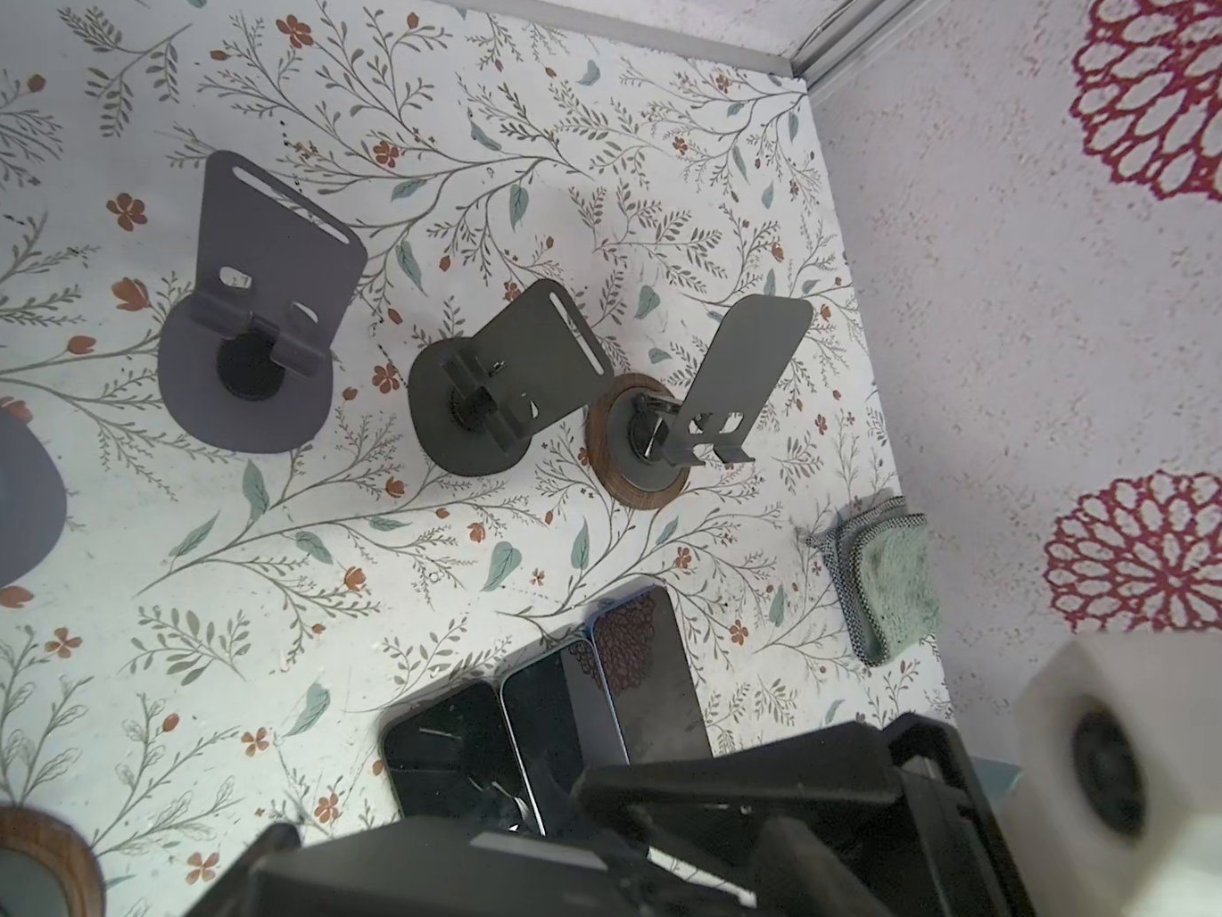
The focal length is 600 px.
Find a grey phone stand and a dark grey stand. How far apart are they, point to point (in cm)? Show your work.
Grey phone stand: at (225, 405), depth ~ 29.6 cm
Dark grey stand: at (765, 320), depth ~ 31.9 cm
Gap in the image plane ~ 27.9 cm
Depth gap = 31.9 - 29.6 = 2.3 cm
Total distance = sqrt(gap in the image plane**2 + depth gap**2) = sqrt(27.9**2 + 2.3**2) = 28.0 cm
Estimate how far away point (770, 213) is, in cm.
51.2
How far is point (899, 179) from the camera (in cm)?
58.9
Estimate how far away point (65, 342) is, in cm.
26.9
